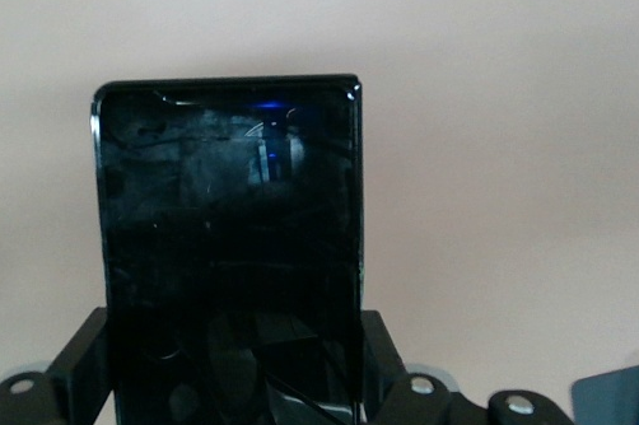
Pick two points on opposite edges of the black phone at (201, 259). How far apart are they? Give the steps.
Actual span ≈ 7.0 cm
Opposite edges: (104, 261), (361, 257)
Span in the image = √((361 − 104)² + (261 − 257)²) = 257 px
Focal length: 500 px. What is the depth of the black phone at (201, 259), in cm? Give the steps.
Depth = focal length × actual span ÷ span in the image = 500 × 7.0 ÷ 257 = 13.6 cm
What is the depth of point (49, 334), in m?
0.42
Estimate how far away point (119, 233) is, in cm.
13.2
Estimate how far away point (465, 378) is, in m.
0.46
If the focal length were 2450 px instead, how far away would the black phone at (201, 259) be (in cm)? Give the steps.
Depth = focal length × actual span ÷ span in the image = 2450 × 7.0 ÷ 257 = 66.7 cm
